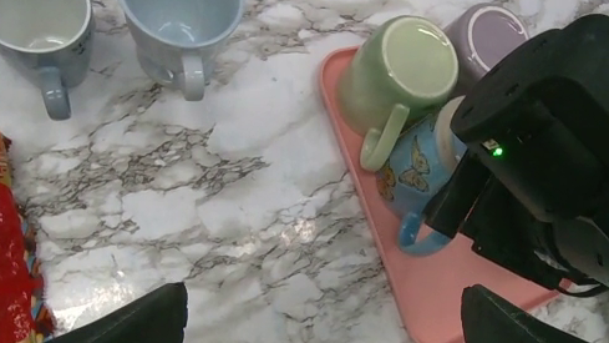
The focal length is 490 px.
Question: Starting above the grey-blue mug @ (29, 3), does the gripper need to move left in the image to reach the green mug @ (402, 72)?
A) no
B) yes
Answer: A

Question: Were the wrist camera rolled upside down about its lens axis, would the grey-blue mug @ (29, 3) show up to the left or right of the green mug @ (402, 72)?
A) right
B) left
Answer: A

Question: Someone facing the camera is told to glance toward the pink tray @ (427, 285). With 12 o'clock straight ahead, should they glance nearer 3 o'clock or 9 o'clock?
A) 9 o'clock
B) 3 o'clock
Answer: A

